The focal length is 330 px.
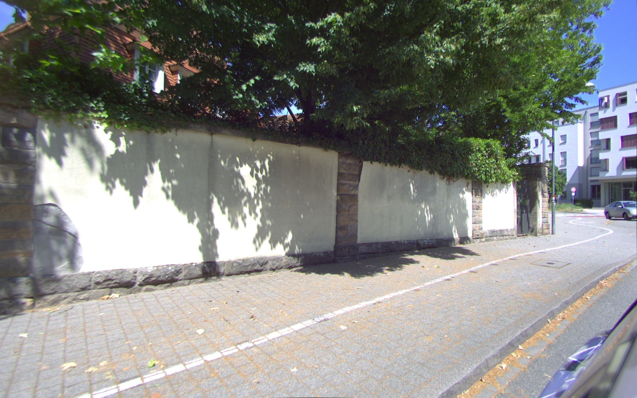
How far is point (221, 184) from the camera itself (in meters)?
5.44

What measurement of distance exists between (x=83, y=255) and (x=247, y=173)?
2.59 m

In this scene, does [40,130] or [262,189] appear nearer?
[40,130]

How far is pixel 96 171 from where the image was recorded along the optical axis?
14.4ft

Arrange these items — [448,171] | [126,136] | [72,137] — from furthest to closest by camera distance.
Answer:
1. [448,171]
2. [126,136]
3. [72,137]

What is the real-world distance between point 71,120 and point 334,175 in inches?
176

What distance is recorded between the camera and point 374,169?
24.7ft

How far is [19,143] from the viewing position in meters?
3.90

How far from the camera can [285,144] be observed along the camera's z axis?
6.20 m

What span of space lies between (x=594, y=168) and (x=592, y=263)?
206 ft

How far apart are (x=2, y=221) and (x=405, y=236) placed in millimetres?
7370

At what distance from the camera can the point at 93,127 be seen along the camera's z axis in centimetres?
438

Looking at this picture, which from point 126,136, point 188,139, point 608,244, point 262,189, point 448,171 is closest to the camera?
point 126,136

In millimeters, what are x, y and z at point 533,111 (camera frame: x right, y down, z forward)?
(7582, -2770, 11389)

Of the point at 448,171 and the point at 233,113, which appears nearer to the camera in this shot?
the point at 233,113

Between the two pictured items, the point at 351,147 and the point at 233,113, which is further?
the point at 351,147

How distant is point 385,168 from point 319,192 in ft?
6.47

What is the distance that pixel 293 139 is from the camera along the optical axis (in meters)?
6.21

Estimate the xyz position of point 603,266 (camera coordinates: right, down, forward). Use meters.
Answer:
(5.77, 1.37, 6.57)

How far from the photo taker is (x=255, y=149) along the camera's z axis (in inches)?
230

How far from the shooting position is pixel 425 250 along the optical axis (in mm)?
8199

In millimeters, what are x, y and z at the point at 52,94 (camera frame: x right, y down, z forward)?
(-3241, -1203, 4082)

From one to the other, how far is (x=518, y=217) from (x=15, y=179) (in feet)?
45.6
